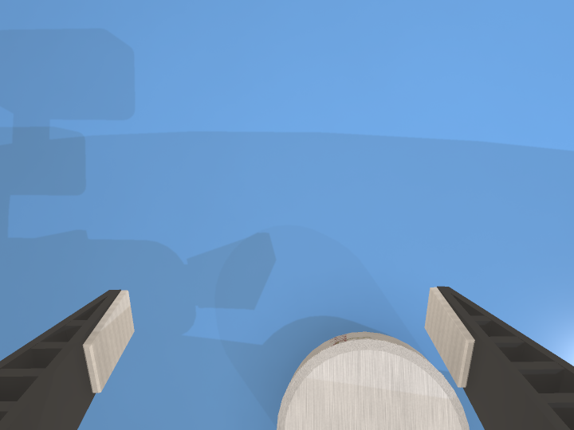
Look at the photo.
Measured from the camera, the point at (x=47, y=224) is 0.253 meters away.
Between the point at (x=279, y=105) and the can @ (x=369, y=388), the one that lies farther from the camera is the point at (x=279, y=105).
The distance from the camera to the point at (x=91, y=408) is 0.232 meters.
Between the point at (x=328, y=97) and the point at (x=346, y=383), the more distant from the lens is the point at (x=328, y=97).
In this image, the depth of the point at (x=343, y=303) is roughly 0.222 meters.
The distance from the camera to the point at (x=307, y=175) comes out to 0.235 meters.
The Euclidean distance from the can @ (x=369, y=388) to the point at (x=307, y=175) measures 0.116 meters.
